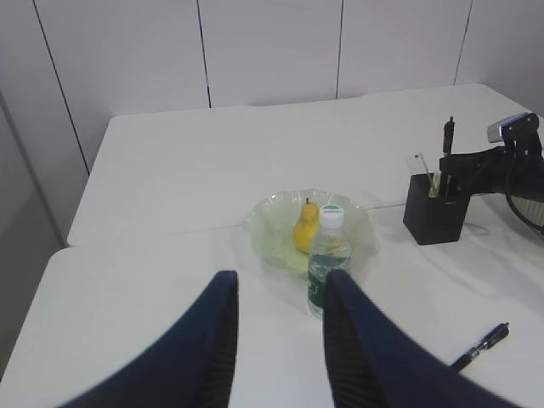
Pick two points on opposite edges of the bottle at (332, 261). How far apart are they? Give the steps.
Physical size ≈ 5.3 cm
Edge pixels: (310, 260), (349, 263)
Apparent size = √((349 − 310)² + (263 − 260)²) = 39 px
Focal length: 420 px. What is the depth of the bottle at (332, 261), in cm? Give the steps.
Depth = focal length × physical size / apparent size = 420 × 5.3 / 39 = 57.1 cm
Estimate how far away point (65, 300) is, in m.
0.66
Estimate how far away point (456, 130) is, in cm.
110.9
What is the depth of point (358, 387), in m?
0.08
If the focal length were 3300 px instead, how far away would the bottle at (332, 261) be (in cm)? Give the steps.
Depth = focal length × physical size / apparent size = 3300 × 5.3 / 39 = 448.5 cm
